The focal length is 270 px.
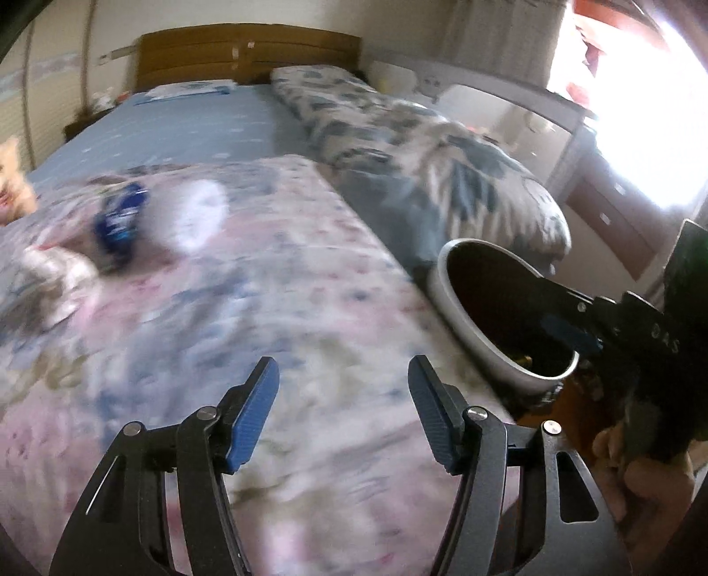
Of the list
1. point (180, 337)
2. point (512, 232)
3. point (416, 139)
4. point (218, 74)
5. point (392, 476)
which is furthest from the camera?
point (218, 74)

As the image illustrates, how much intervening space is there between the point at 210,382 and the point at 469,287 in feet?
1.079

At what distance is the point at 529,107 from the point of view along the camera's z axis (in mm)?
630

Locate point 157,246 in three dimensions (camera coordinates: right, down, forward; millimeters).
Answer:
(-165, -41, 205)

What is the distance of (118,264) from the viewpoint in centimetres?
18.4

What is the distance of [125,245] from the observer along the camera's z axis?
0.597 feet

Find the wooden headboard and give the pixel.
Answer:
[248,53]

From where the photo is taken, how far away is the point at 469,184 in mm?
416

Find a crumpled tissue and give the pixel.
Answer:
(53, 270)

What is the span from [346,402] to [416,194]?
12.78 inches

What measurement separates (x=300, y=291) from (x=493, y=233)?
0.357 meters

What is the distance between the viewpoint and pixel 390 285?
9.46 inches

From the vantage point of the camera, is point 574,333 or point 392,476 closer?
point 392,476

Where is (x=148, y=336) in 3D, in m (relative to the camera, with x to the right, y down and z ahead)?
(-0.138, 0.033, 0.159)

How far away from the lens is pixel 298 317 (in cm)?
19.9

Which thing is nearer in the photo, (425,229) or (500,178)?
(425,229)

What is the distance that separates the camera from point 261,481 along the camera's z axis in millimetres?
117

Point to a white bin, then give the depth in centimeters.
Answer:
(447, 288), 22.9 centimeters

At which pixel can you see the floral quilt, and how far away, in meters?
(275,275), 0.223 meters

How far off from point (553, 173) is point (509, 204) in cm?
48.2

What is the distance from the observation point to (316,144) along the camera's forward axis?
25.89 inches

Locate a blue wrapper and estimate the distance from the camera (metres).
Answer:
(120, 222), 0.176 metres
